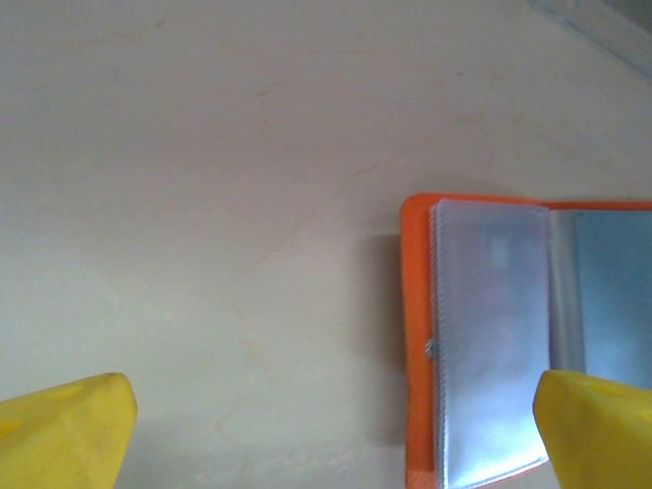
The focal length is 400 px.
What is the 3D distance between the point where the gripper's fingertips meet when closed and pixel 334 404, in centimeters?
5.8

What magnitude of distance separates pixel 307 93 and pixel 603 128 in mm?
135

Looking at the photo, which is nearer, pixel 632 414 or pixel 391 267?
pixel 632 414

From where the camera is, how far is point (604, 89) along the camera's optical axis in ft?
0.590

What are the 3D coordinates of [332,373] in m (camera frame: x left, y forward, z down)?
(-0.002, 0.147, 0.047)

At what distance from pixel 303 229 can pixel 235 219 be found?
0.96 inches

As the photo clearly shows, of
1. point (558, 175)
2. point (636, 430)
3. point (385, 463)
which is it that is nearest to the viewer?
point (636, 430)

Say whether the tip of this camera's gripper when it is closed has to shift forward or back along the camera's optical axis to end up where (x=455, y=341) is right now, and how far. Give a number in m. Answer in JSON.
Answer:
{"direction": "forward", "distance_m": 0.035}

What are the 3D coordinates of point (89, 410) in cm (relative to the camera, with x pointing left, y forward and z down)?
(4.7, 7.9, 3.3)

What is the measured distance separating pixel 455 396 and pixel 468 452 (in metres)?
0.019

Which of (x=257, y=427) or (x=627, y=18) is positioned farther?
(x=627, y=18)

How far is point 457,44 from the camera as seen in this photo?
0.165 meters

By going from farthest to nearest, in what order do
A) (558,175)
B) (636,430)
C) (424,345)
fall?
1. (558,175)
2. (424,345)
3. (636,430)

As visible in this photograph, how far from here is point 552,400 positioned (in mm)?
86

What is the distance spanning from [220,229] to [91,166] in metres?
0.047

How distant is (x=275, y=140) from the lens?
147 mm

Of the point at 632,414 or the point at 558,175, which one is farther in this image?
the point at 558,175

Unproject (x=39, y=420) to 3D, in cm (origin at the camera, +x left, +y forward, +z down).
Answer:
(5.0, 6.9, 3.1)

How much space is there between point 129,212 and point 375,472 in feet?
0.422

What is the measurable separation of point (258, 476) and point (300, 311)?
0.059 metres

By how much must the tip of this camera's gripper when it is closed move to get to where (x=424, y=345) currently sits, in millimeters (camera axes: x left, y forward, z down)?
(-30, 34, -2)

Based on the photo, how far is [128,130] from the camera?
0.446ft

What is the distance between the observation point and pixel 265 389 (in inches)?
5.57

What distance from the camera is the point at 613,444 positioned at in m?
0.069

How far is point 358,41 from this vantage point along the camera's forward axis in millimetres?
155

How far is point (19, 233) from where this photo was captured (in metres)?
0.128

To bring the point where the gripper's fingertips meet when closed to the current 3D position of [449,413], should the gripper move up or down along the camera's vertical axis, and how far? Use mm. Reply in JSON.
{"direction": "down", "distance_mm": 19}
